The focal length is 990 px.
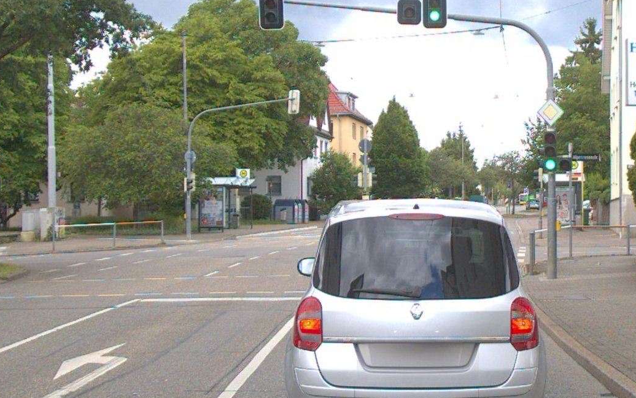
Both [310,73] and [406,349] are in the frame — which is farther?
[310,73]

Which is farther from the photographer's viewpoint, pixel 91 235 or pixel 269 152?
pixel 269 152

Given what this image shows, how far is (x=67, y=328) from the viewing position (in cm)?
1345

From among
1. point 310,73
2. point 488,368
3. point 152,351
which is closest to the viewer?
point 488,368

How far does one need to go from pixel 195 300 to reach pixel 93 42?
14501mm

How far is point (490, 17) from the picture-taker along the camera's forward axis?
20796mm

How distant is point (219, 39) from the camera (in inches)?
2517

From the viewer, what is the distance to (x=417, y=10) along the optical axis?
20.7m

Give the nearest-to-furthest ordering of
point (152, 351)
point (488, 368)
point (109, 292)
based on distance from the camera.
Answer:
point (488, 368) < point (152, 351) < point (109, 292)

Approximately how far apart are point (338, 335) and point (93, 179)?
45941mm

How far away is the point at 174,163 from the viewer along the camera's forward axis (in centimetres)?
4964

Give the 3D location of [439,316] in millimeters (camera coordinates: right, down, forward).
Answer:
(735, 680, 5984)

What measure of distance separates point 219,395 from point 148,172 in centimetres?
4209

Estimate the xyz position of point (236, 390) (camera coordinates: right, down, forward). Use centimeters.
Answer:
(-68, 155, 853)

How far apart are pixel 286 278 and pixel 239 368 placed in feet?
39.2

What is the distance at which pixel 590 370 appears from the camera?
359 inches

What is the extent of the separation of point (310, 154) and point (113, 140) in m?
24.7

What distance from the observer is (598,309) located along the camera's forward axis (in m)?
13.6

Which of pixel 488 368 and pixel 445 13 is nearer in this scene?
pixel 488 368

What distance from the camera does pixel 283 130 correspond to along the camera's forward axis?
65.0 meters

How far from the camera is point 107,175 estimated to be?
1976 inches

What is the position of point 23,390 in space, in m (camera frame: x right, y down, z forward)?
(-2.53, 1.58, 8.90)

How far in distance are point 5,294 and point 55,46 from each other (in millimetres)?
9346
